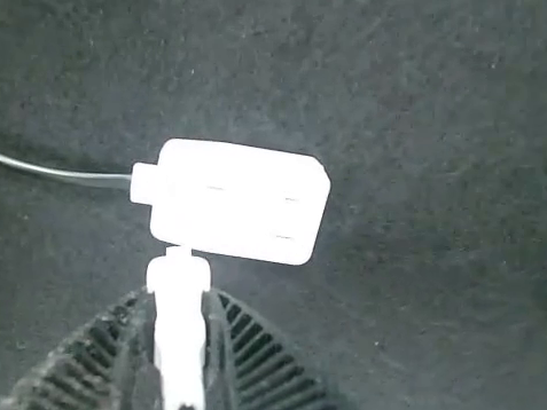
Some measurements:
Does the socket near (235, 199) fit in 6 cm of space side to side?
Yes.
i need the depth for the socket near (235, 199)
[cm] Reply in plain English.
Approximately 14.8 cm.
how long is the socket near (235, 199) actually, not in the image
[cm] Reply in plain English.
Roughly 5.8 cm.
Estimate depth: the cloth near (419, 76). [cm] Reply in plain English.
Looks like 15.0 cm.
